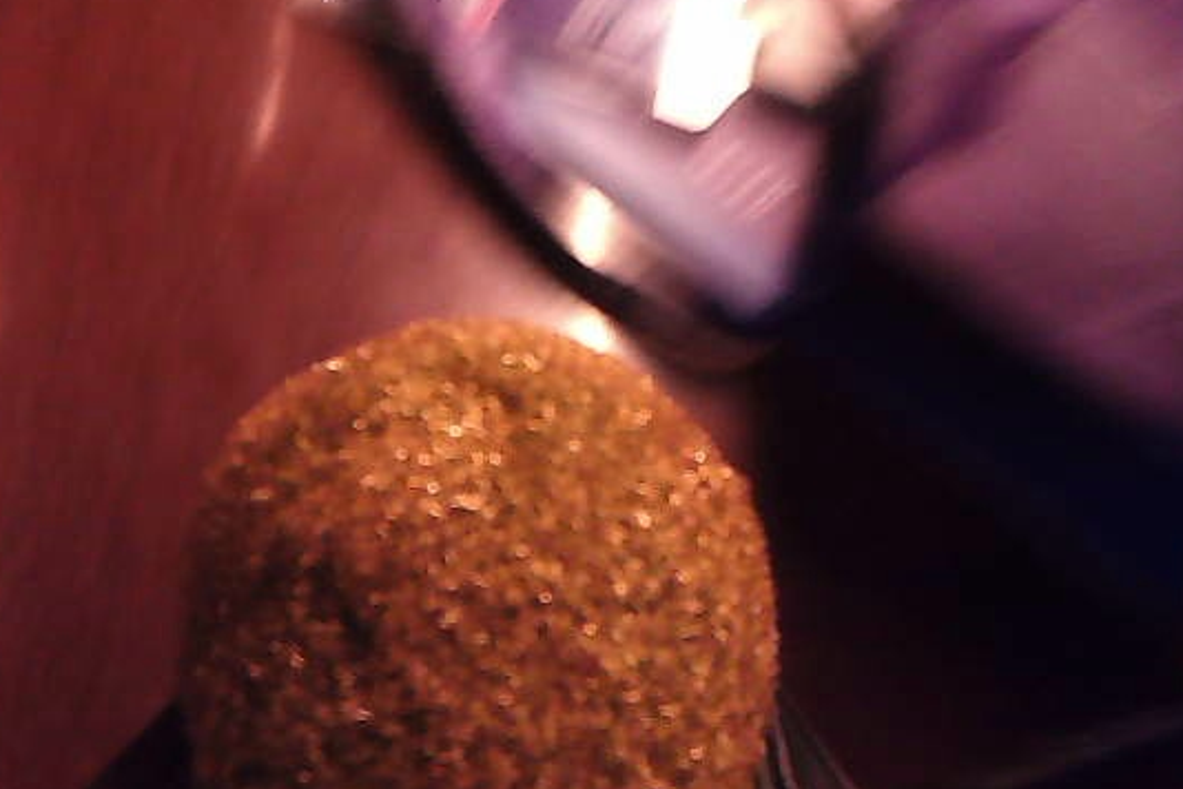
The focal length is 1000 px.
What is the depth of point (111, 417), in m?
0.182
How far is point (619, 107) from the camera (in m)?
0.242
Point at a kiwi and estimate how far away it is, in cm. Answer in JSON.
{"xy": [484, 595], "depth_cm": 8.2}
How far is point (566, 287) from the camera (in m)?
0.224
